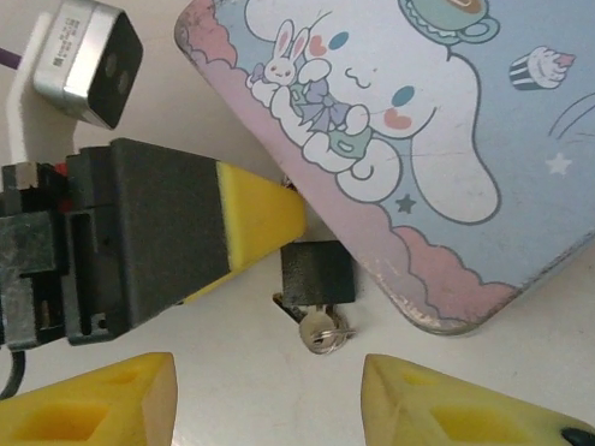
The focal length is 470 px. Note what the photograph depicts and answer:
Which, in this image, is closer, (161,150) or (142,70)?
(161,150)

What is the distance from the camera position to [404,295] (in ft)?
0.45

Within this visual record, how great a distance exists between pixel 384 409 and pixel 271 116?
0.382 feet

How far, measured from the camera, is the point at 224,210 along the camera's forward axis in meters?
0.15

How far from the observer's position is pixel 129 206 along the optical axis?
0.14m

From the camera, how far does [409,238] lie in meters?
0.14

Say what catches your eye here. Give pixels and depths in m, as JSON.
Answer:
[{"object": "tin", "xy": [421, 100], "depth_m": 0.151}, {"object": "key", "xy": [322, 334], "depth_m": 0.214}]

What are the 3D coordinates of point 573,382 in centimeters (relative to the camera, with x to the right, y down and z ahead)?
(10.1, 5.8, 18.1)

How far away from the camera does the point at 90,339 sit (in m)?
0.14

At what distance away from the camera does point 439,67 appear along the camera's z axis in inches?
5.98

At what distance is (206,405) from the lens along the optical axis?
23.1cm

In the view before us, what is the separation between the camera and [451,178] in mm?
142

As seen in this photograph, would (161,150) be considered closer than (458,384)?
No

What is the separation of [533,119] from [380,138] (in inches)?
1.70

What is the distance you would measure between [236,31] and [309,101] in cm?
5.0

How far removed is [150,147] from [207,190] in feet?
0.07

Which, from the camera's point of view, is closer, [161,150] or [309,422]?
[161,150]

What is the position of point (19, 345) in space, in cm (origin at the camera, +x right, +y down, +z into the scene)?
(-8.0, 3.6, 13.1)
